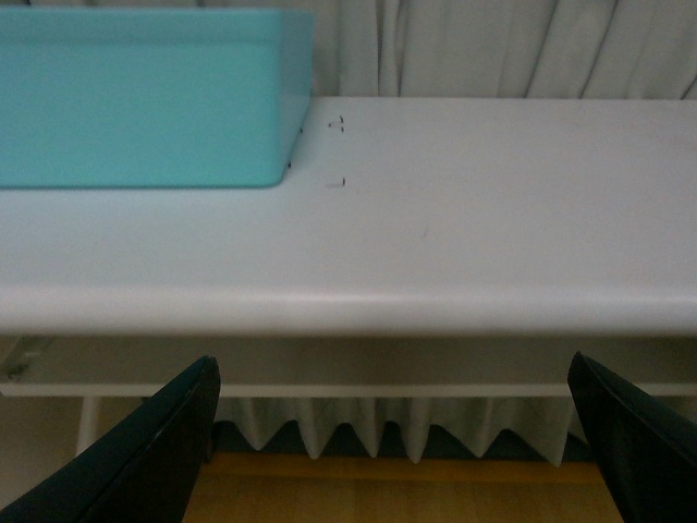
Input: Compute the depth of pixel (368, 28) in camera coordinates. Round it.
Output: About 20 inches from the camera.
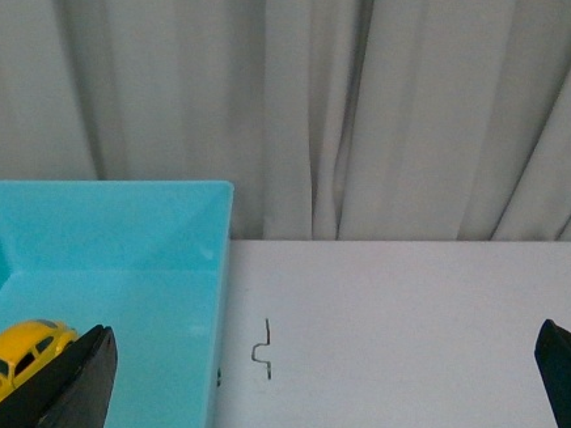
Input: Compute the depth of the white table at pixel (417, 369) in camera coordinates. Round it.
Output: About 17 inches from the camera.
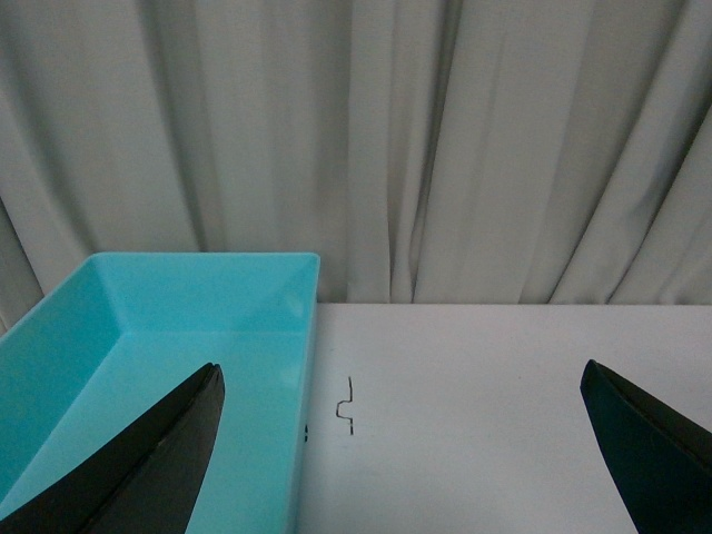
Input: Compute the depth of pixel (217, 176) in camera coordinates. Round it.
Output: About 18 inches from the camera.
